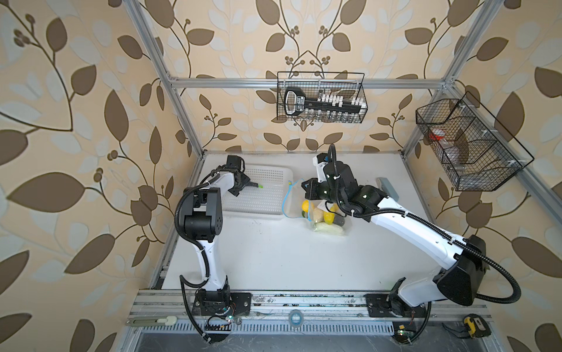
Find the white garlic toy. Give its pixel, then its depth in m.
(318, 216), 0.894 m
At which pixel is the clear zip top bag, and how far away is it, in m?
(324, 218), 0.889 m
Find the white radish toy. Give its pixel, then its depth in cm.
(334, 229), 89.2 cm
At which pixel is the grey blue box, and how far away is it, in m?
(384, 184), 1.024 m
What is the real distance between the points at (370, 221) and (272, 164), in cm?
75.4
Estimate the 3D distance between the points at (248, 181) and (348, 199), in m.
0.517
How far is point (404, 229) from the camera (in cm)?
47.5
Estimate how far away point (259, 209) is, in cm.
100.3
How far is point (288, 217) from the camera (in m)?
0.780
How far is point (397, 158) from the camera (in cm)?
122.3
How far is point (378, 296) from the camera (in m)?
0.762
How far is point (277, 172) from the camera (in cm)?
103.1
